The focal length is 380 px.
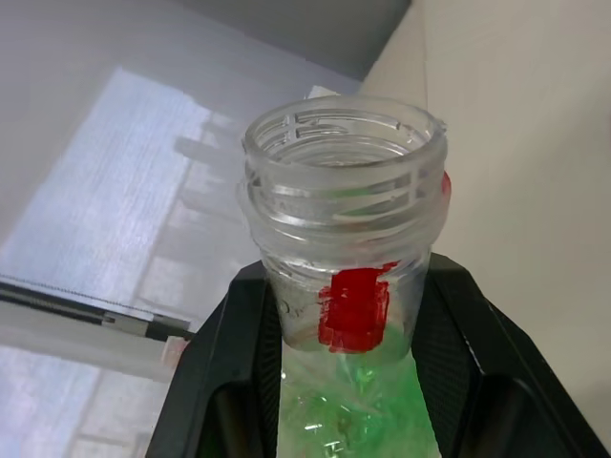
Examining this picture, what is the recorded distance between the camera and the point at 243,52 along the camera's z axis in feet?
2.916

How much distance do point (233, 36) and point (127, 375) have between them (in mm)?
763

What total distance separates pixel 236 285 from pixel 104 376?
2.223ft

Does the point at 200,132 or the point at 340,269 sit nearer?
the point at 340,269

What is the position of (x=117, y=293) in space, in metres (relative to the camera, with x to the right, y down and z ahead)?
(-0.347, 0.118, 0.691)

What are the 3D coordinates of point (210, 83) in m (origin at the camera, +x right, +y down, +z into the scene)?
(-0.216, -0.330, 0.850)

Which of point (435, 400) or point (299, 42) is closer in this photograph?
point (435, 400)

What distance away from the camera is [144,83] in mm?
810

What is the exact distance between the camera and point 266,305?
0.238 ft

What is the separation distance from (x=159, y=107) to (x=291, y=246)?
0.849 metres

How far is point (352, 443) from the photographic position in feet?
0.315

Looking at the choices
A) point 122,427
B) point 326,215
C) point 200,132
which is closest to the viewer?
point 326,215

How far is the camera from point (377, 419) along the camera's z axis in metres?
0.093

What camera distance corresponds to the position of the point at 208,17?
2.852 ft

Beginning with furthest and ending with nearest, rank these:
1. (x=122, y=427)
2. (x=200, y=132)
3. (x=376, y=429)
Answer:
(x=200, y=132) → (x=122, y=427) → (x=376, y=429)

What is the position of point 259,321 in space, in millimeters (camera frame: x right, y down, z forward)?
(-8, 16, 67)

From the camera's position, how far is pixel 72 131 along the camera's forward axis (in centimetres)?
74.8

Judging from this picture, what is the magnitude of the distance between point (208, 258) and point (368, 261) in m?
0.733

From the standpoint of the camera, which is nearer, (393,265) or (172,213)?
(393,265)

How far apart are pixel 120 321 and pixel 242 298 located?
68.4 centimetres

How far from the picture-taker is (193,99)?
2.726 ft

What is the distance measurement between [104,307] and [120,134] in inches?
13.89

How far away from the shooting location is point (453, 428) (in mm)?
65
